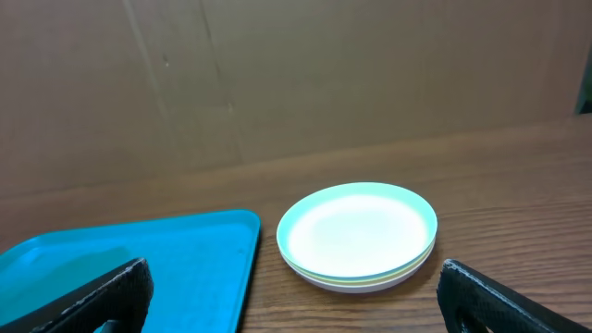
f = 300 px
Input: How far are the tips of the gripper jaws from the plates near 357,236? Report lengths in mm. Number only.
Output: 283
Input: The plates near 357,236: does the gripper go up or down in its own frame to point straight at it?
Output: down
